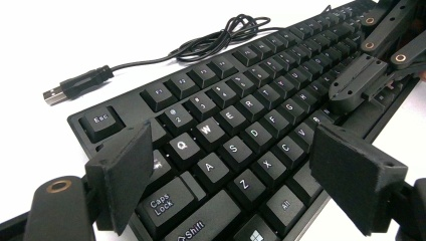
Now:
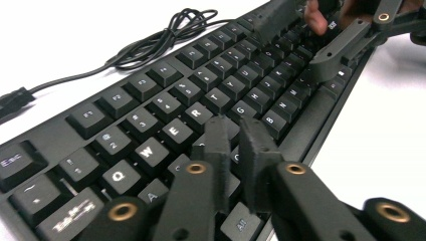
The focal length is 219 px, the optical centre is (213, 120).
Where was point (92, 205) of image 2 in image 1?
[160, 164]
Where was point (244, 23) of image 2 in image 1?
[296, 31]
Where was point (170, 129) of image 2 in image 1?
[226, 113]
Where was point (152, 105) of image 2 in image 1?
[211, 92]
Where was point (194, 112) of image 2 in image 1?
[247, 103]
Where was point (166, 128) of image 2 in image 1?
[223, 112]
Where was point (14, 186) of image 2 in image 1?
[101, 139]
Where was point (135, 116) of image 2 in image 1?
[196, 99]
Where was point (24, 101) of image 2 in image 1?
[106, 77]
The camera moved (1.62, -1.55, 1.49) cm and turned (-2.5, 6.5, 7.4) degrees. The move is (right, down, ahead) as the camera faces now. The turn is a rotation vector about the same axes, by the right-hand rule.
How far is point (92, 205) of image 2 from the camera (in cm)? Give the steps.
Same point in image 1: (160, 164)
Lens distortion: small
Without the rotation = (160, 164) rotated by (2.5, -6.5, -7.4) degrees = (139, 164)
Parallax in x = 139 - 92 = 47 px
Pixels from centre = 139 - 213 = -74 px
Depth = (focal length × move right - pixels from centre × move ahead) / parallax = (219 × 1.62 - (-74) × 1.49) / 47 = (354.78 - (-110.26)) / 47 = 465.04 / 47 = 9.9 cm
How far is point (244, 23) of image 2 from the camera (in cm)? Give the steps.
Same point in image 1: (296, 31)
Lens distortion: small
Without the rotation = (296, 31) rotated by (2.5, -6.5, -7.4) degrees = (258, 14)
Parallax in x = 258 - 244 = 14 px
Pixels from centre = 258 - 213 = 45 px
Depth = (focal length × move right - pixels from centre × move ahead) / parallax = (219 × 1.62 - 45 × 1.49) / 14 = (354.78 - 67.05) / 14 = 287.73 / 14 = 20.6 cm
